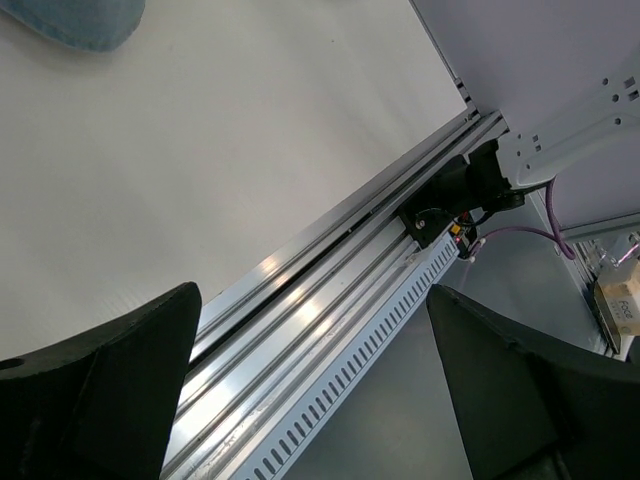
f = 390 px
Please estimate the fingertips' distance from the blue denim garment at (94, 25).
Close to 11.4 inches.
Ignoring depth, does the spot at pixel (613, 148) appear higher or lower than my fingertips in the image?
The spot at pixel (613, 148) is higher in the image.
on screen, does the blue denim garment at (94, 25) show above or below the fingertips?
In the 2D image, the blue denim garment at (94, 25) is above the fingertips.
